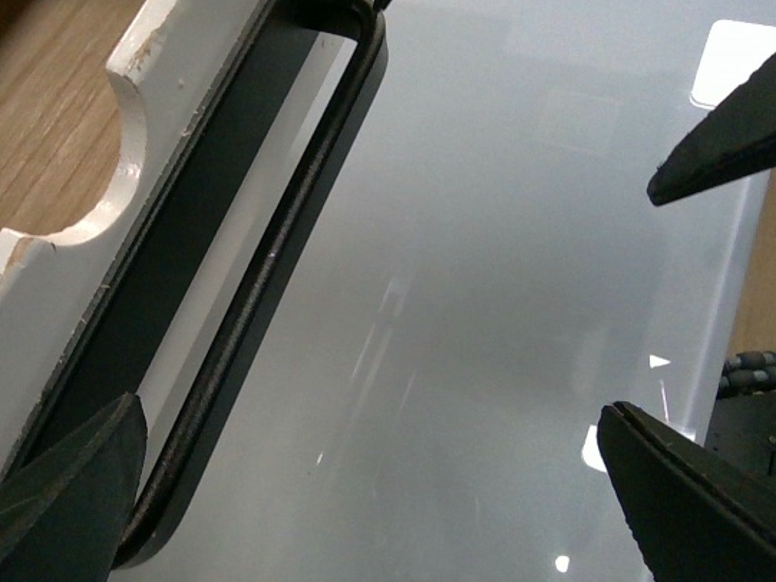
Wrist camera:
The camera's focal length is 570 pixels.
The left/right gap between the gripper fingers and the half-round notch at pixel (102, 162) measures 8.3 cm to the left.
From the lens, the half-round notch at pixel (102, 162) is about 20.0 cm away.
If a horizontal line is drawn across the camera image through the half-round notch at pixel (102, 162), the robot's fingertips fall below it.
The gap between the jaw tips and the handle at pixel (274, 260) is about 4.6 cm.
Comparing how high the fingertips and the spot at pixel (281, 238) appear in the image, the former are lower.
